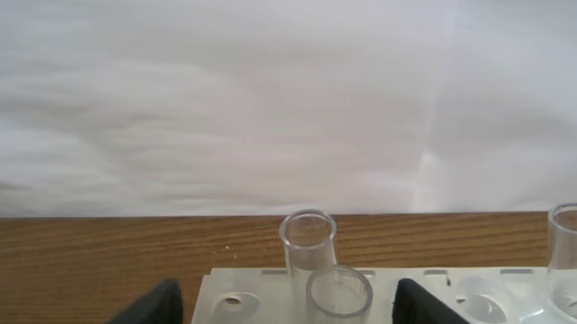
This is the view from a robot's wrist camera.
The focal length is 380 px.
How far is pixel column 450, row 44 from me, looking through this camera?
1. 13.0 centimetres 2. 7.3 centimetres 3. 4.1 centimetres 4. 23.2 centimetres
4
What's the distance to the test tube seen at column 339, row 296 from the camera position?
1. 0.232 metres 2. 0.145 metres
2
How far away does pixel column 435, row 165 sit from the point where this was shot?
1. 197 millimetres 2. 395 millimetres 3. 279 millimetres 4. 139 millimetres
3
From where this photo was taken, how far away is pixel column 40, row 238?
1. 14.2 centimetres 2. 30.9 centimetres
2
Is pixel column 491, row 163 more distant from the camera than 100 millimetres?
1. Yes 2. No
1
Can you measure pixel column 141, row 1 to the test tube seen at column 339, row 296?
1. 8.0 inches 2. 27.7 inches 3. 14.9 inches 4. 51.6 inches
1
